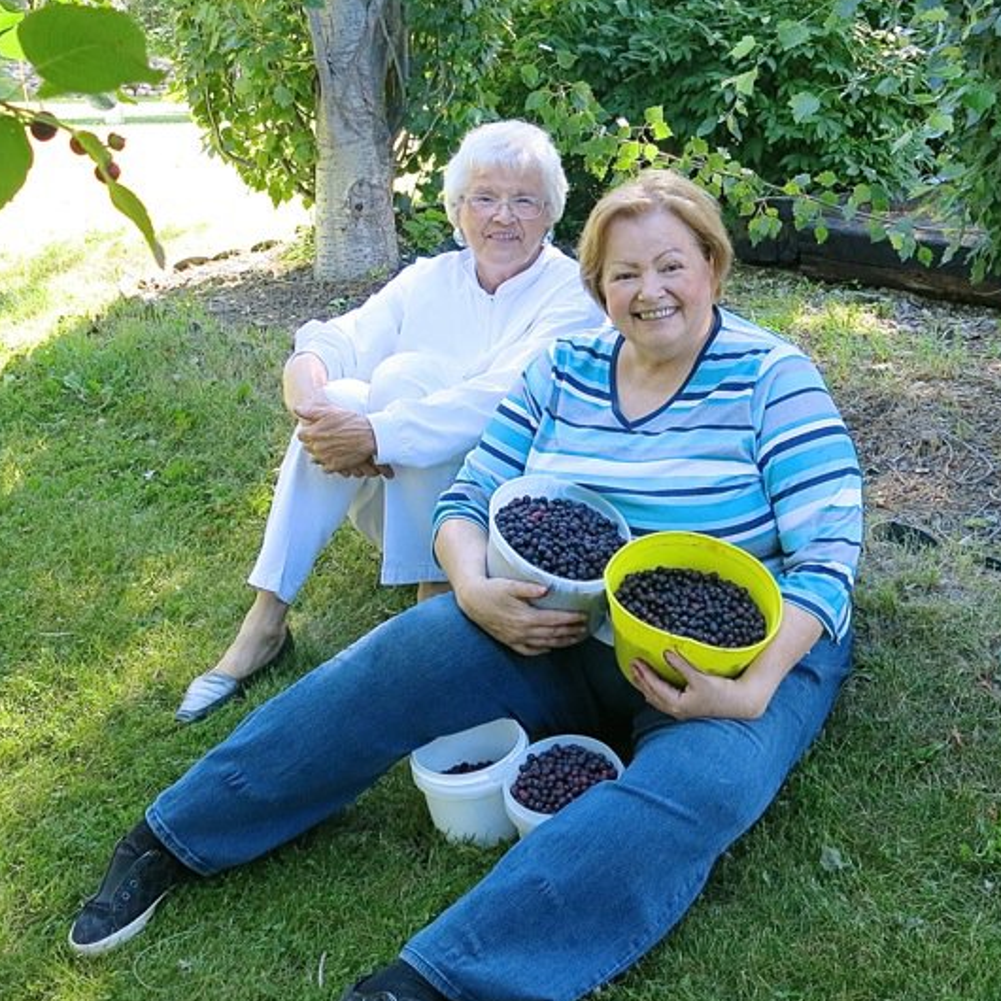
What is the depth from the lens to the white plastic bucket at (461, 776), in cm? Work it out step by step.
Opposite edges: (484, 723), (483, 848)
Real size across the view ≈ 22.1 cm
Size in pixels = √((484 - 483)² + (848 - 723)²) = 125 px
Focal length ≈ 1300 px
Depth = focal length × real size / size in pixels = 1300 × 22.1 / 125 = 229.8 cm
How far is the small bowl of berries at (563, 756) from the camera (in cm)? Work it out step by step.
Opposite edges: (508, 818), (614, 751)
Real size across the view ≈ 21.4 cm
Size in pixels = √((614 - 508)² + (818 - 751)²) = 125 px
Depth = focal length × real size / size in pixels = 1300 × 21.4 / 125 = 222.6 cm
